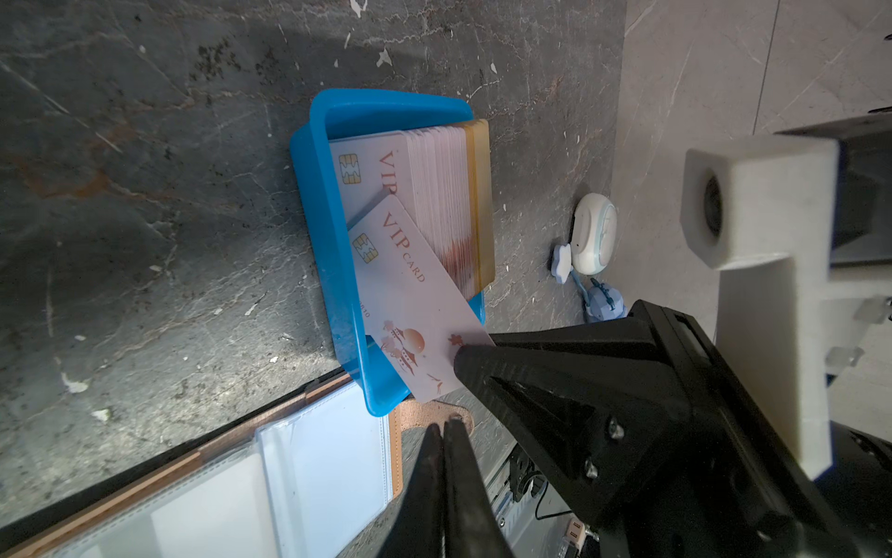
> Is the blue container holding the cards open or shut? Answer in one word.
Open
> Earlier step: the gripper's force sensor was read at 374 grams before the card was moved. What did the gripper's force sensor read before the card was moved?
The force sensor read 374 grams.
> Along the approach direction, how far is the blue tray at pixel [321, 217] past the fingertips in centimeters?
About 5.6 cm.
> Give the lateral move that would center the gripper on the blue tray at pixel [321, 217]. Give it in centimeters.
4.9 cm left.
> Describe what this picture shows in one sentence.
A black gripper is at the edge of a white VIP card by a blue container filled with more cards, on a grey, marble-patterned surface with a tan-edged holder with clear pockets nearby.
